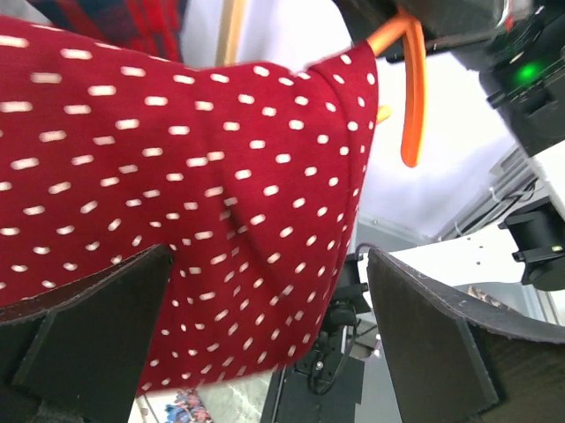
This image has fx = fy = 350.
Query: Estimate the distance from the camera to the spot at pixel column 182, row 169. Measure in inches.
Result: 4.4
Query: Seen from the camera, which is farther off, the spot at pixel column 473, row 51 or the spot at pixel column 246, row 141?
Result: spot at pixel column 473, row 51
Query: The spot at pixel column 433, row 183 is how far from the camera in inches?
Result: 27.7
Query: Tell me if the spot at pixel column 553, row 173 is farther away than the spot at pixel column 256, row 100.
Result: yes
